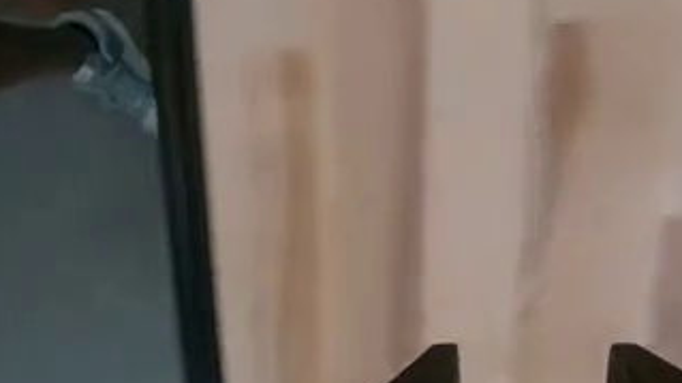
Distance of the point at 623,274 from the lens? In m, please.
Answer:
0.236 m
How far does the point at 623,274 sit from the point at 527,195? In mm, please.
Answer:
45 mm
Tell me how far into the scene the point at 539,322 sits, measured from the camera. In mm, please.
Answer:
253 mm
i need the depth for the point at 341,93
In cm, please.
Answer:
26.9 cm
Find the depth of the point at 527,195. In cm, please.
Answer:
24.6 cm
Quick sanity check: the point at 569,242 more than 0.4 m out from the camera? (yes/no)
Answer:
no
